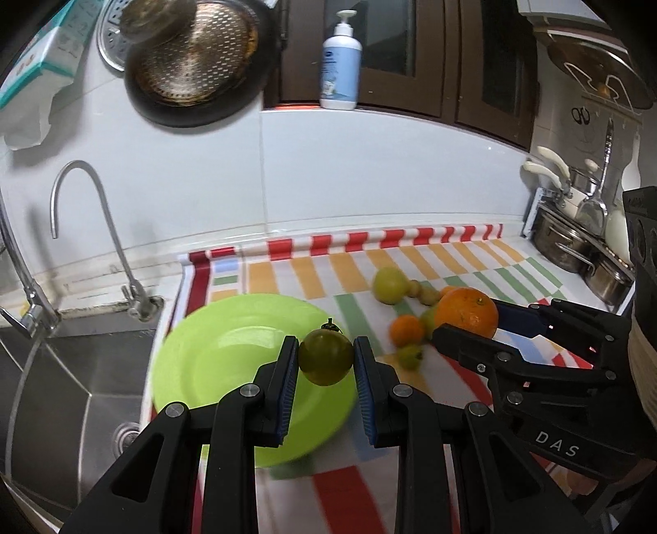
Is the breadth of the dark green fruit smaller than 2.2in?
Yes.
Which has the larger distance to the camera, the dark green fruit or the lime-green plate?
lime-green plate
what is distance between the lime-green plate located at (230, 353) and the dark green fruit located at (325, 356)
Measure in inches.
8
